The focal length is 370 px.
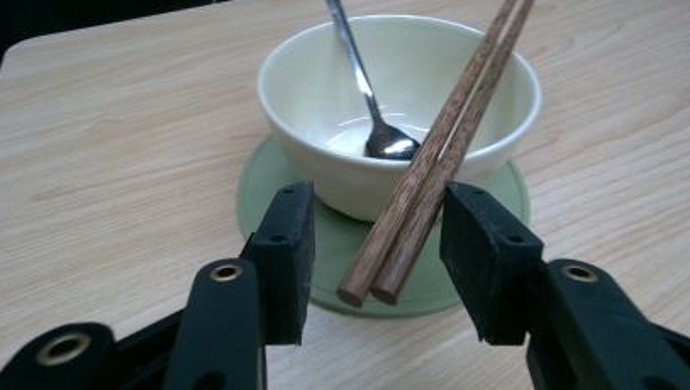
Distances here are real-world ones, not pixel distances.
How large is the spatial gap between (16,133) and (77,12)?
1.306 m

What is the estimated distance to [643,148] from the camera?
0.758ft

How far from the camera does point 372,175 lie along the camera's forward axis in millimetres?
128

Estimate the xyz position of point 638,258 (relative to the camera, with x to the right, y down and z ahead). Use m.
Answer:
(0.142, 0.031, 0.178)

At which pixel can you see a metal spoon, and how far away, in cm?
(361,82), 19.4 cm

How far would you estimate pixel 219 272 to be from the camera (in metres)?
0.069

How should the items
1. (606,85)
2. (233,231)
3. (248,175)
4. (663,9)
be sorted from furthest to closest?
1. (663,9)
2. (606,85)
3. (248,175)
4. (233,231)

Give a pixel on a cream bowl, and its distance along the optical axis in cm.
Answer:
[407,82], 21.5 cm

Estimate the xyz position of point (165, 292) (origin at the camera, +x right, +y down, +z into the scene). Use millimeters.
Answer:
(-83, 45, 169)

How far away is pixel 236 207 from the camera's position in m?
0.202

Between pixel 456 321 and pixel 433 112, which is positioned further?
pixel 433 112

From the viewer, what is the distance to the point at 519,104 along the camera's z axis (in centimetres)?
16.0

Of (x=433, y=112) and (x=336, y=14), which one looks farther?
(x=433, y=112)

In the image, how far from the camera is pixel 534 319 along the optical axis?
0.070m

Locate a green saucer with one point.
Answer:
(263, 199)

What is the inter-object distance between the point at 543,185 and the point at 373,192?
0.415ft

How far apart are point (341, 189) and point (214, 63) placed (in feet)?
0.733

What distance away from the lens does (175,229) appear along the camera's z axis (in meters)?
0.192

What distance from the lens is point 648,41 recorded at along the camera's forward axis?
32.4 cm

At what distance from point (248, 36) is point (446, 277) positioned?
0.288 meters
